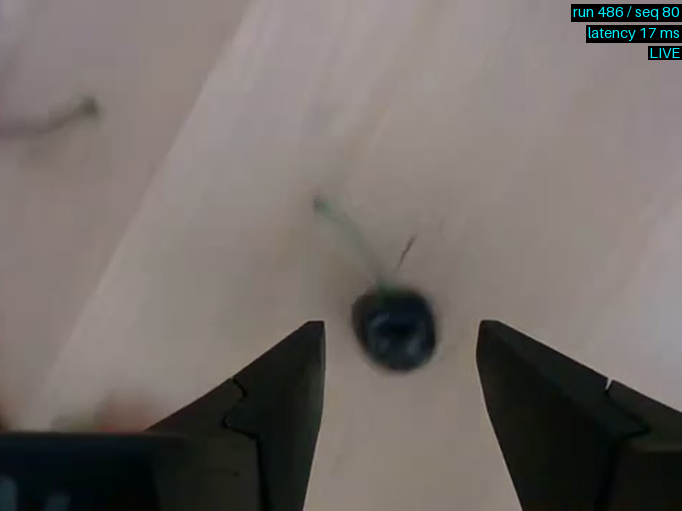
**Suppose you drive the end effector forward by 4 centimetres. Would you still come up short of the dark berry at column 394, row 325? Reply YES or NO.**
NO

